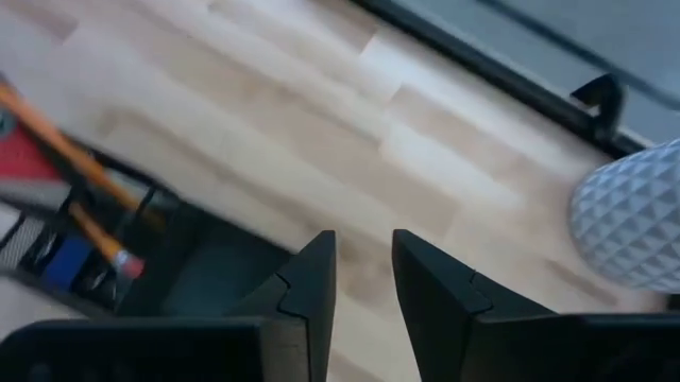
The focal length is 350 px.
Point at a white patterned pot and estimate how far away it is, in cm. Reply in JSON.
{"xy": [624, 222], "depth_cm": 29.0}
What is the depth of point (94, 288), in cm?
28.0
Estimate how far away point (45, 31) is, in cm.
33.5
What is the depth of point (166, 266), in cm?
28.9
